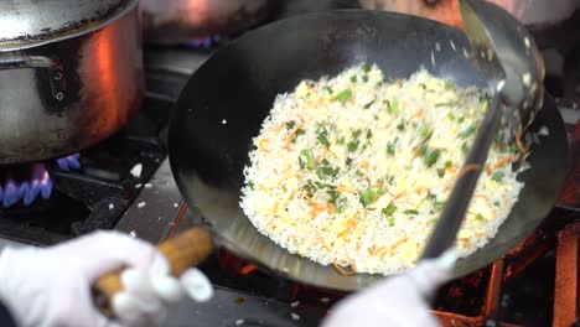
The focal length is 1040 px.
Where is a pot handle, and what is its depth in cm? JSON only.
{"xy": [175, 257], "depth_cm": 78.6}
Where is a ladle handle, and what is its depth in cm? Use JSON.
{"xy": [465, 183], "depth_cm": 87.2}
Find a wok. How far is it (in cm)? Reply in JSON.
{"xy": [319, 55], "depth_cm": 116.5}
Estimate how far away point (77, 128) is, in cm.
108.1
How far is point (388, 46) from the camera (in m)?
1.159
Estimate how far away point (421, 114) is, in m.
1.091
